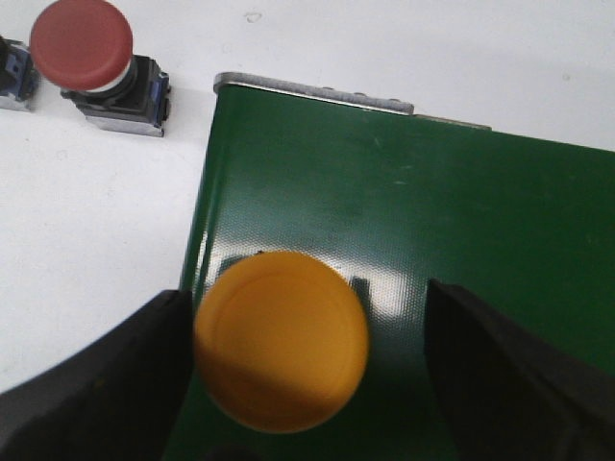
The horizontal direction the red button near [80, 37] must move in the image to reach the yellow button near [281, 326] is right.
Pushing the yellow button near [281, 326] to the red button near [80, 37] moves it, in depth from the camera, farther
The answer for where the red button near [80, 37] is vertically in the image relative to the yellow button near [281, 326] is up.
